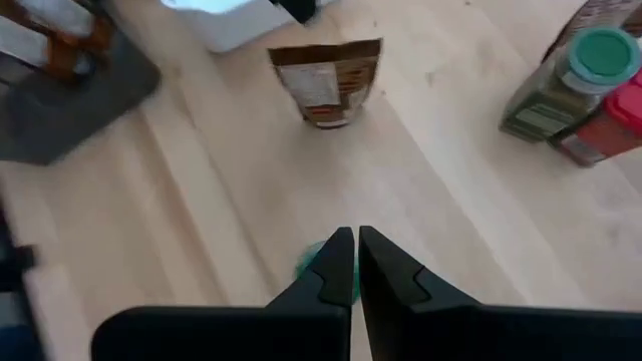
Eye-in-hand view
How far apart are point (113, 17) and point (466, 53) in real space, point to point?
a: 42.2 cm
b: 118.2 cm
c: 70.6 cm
a: 42.2 cm

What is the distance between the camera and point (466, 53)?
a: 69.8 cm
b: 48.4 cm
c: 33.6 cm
c: 33.6 cm

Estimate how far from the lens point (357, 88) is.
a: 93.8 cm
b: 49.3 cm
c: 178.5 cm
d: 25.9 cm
d: 25.9 cm

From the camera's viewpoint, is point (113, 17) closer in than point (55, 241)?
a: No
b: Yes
a: No

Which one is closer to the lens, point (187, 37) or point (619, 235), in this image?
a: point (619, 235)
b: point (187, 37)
a: point (619, 235)

